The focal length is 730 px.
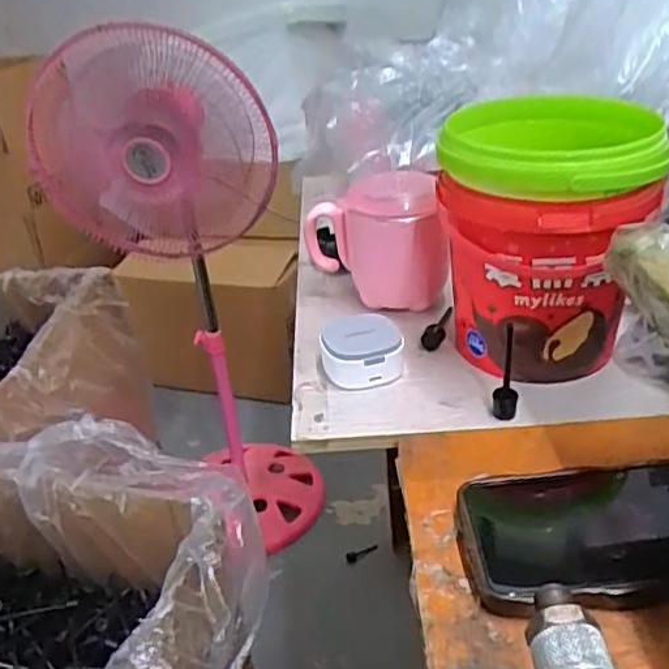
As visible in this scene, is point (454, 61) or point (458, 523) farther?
point (454, 61)

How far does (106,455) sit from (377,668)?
22.72 inches

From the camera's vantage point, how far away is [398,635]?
1162 mm

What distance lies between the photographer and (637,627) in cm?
31.3

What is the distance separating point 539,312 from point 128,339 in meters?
1.081

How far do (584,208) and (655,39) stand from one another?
20.4 cm

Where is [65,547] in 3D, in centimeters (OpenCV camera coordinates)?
(-31.4, 24.9, 85.5)

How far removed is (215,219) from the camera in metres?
1.112

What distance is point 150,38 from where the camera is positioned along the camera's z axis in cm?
96.6

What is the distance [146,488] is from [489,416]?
1.598 ft

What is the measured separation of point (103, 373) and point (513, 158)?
100.3 cm

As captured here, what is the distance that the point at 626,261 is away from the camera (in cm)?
33.5

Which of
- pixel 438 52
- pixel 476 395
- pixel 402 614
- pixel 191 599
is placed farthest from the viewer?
pixel 402 614

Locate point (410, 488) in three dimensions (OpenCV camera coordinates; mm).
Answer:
(41, 84, 401)

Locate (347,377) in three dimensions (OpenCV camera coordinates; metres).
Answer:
(0.009, 0.028, 0.484)

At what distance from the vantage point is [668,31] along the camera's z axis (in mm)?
518

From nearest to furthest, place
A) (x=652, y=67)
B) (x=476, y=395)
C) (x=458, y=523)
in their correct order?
(x=458, y=523) → (x=476, y=395) → (x=652, y=67)

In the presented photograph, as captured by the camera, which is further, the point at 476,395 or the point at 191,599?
the point at 191,599

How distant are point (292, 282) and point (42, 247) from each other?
0.560 metres

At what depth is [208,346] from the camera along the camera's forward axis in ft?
4.131

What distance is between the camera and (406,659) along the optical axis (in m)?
1.135

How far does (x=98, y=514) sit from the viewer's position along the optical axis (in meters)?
0.825

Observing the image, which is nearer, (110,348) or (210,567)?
(210,567)
